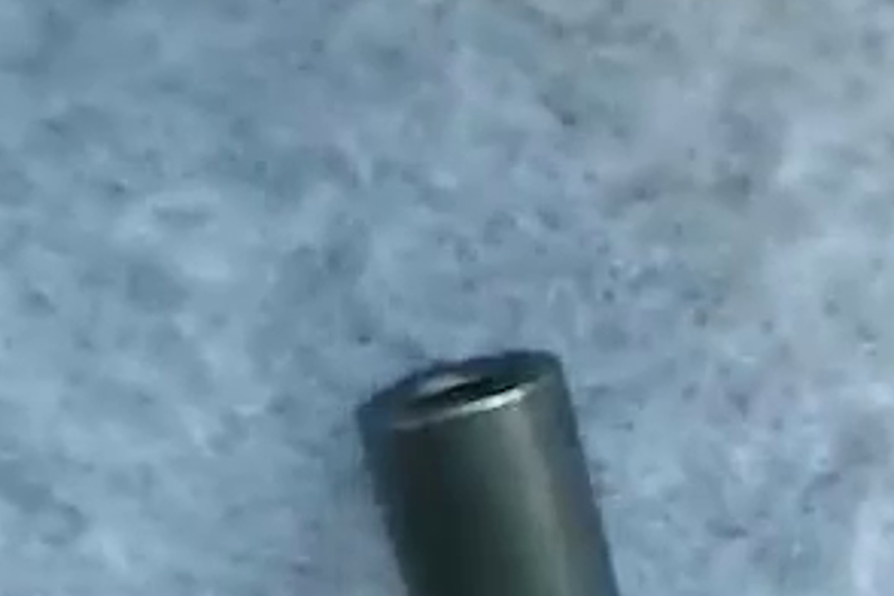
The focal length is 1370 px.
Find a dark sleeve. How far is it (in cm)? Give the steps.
Pixel: (503, 567)
Edges: (409, 594), (606, 544)
Size in the image = sqrt((606 - 409)^2 + (594 - 544)^2) = 203 px
Real size: about 1.8 cm
Distance = focal length * real size / size in the image = 1370 * 1.8 / 203 = 12.1 cm
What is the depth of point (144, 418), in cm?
12.4
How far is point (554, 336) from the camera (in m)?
0.123
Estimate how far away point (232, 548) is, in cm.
12.8
